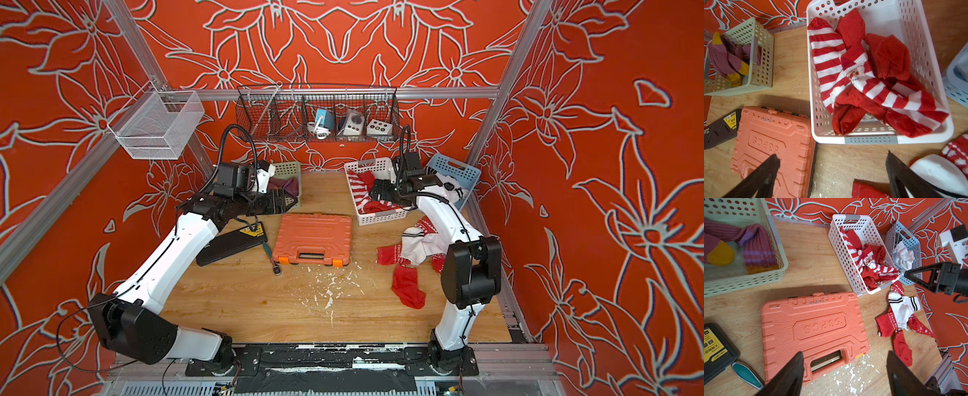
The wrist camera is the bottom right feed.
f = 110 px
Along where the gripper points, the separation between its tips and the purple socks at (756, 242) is 9.7 inches.
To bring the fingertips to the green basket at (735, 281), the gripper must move 9.0 inches to the left, 0.2 inches up and 6.1 inches forward.
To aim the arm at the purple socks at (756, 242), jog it 8.8 inches to the left and 2.7 inches up.
